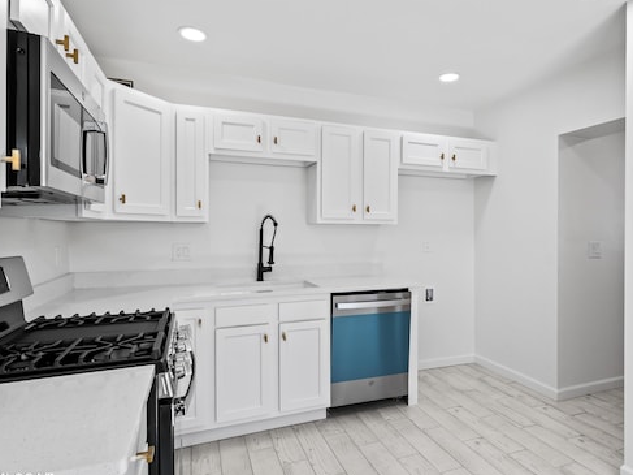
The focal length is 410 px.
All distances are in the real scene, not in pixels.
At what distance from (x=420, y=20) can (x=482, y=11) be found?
1.12 feet

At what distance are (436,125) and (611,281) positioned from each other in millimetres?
2079

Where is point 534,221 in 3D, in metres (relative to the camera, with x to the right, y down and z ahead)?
(1.83, -0.13, 3.25)

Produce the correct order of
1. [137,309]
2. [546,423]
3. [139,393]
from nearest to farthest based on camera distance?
[139,393]
[137,309]
[546,423]

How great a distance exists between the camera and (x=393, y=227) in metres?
3.75

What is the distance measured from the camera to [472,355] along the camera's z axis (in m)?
4.00

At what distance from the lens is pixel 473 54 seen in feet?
8.76

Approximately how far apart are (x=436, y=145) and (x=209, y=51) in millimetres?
1929

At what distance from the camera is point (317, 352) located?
2.85m

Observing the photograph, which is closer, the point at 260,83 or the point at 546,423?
the point at 546,423

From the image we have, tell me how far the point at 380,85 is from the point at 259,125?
42.8 inches

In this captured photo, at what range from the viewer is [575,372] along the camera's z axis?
313 centimetres

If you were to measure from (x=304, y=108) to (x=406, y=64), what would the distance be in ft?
3.13

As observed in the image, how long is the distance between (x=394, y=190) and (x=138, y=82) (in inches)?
82.1

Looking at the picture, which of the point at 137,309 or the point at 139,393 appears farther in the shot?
the point at 137,309

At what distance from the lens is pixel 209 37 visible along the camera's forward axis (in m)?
2.60

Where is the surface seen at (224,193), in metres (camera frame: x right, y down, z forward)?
(-0.71, -0.35, 3.27)

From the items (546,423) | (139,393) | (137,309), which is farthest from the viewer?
(546,423)

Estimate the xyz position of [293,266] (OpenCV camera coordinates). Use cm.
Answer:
(-18, 23, 344)

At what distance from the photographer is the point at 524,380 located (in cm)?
338

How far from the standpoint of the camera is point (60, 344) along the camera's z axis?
154 centimetres

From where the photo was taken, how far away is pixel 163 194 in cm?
275

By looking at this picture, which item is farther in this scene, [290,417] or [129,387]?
[290,417]
